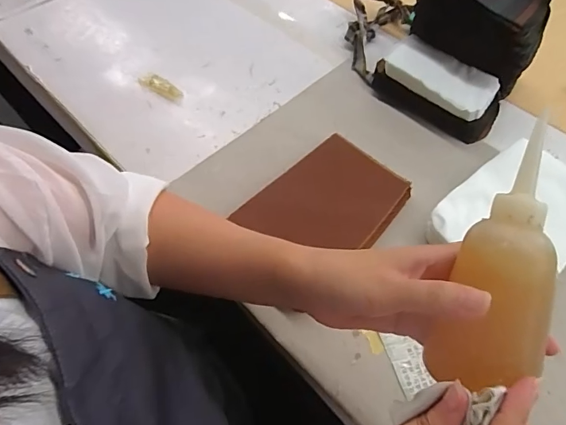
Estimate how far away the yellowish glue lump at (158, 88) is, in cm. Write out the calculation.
Opposite edges: (141, 77), (182, 98)
True size ≈ 6.9 cm
Size in the image = √((182 - 141)² + (98 - 77)²) = 46 px
Focal length ≈ 410 px
Distance from the camera = focal length × true size / size in the image = 410 × 6.9 / 46 = 61.5 cm
